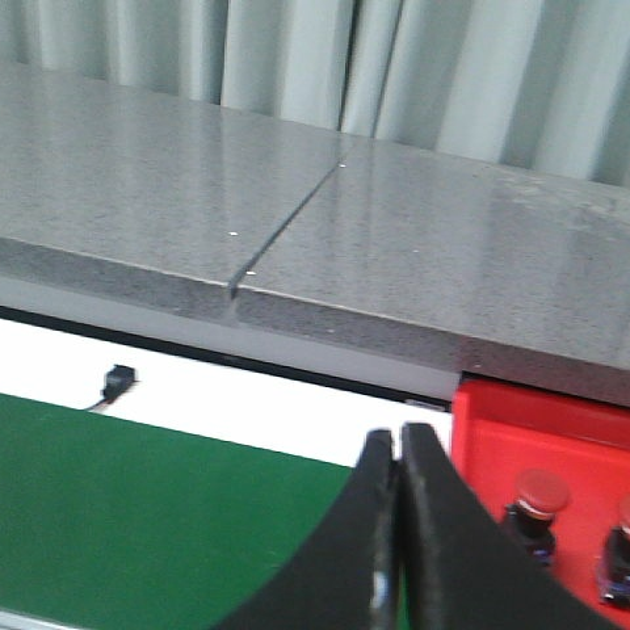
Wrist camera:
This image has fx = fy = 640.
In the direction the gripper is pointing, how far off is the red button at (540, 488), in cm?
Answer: Approximately 26.4 centimetres.
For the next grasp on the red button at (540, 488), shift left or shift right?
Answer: It's right for the red button at (540, 488).
